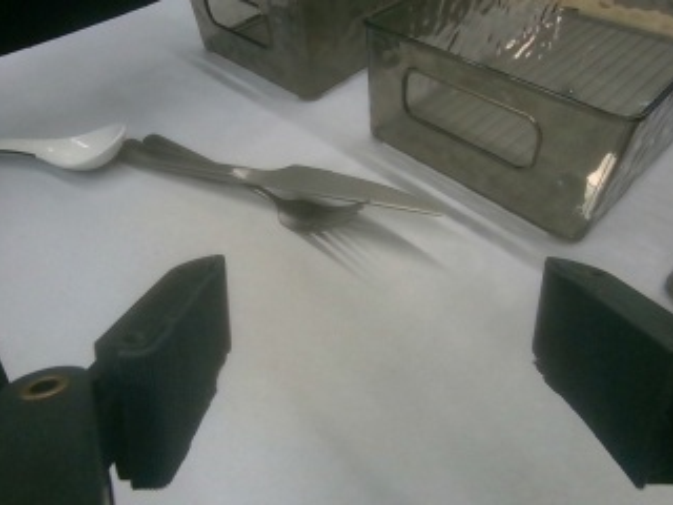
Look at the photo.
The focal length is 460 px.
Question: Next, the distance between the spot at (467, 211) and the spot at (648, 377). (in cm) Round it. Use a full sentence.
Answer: The distance of the spot at (467, 211) from the spot at (648, 377) is about 19cm.

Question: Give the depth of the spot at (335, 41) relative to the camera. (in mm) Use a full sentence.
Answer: The camera sees the spot at (335, 41) at a depth of 328mm.

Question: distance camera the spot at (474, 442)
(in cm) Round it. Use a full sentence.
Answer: From the viewpoint of this photo, the spot at (474, 442) is 18cm away.

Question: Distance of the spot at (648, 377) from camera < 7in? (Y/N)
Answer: Y

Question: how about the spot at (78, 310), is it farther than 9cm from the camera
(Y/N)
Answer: Y

